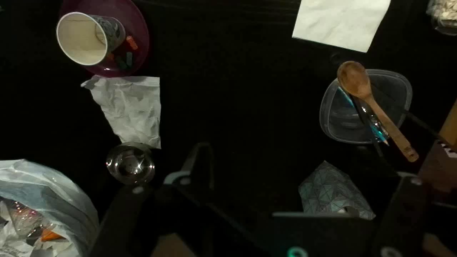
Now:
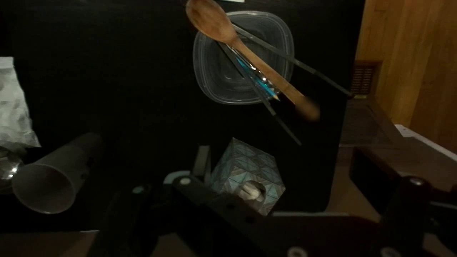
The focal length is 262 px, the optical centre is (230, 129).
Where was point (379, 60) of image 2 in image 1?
hidden
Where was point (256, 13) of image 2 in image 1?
[387, 72]
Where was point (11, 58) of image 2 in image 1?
[158, 79]
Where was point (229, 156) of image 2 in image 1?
[326, 180]
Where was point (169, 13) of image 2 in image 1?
[298, 55]
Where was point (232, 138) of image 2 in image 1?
[324, 161]
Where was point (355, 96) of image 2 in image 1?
hidden
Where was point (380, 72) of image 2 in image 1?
hidden
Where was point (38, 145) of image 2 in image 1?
[159, 147]
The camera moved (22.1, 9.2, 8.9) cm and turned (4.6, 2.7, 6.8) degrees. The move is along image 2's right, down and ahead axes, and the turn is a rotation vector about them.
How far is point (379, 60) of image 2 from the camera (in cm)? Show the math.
In image 1: hidden, so can't triangulate
Depth by eye ≈ 126.0 cm
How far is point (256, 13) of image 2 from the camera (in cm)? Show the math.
In image 1: (387, 72)
Lens distortion: small
With the camera's turn undone = (387, 72) rotated by (-4.6, -2.7, -6.8) degrees = (362, 78)
Shift in x = 362 - 256 = 106 px
Pixels from centre = 362 - 230 = 132 px
Depth = (focal length * move right - pixels from centre * move ahead) / shift = (262 * 22.1 - 132 * 8.9) / 106 = (5790.2 - 1174.8) / 106 = 4615.4 / 106 = 43.5 cm
